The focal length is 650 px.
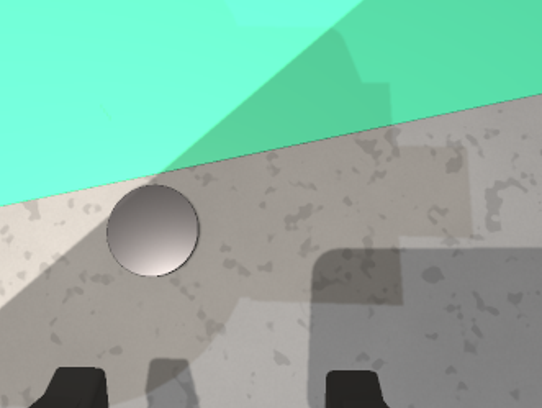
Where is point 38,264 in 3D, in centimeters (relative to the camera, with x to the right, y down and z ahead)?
(-6.5, 1.7, 18.1)

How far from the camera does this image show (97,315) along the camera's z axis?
178 millimetres

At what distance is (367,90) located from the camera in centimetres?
18.7

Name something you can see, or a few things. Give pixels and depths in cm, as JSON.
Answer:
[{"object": "coin", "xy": [153, 231], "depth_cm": 18.0}]

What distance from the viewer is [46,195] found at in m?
0.184

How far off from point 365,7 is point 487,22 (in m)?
0.035

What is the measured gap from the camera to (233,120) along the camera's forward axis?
7.33 inches

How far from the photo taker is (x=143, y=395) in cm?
17.4

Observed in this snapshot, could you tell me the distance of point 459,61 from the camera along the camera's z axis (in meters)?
0.187

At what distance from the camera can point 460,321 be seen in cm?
17.6

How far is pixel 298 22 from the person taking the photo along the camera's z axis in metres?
0.191

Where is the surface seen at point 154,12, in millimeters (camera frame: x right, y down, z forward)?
(-35, -57, 193)
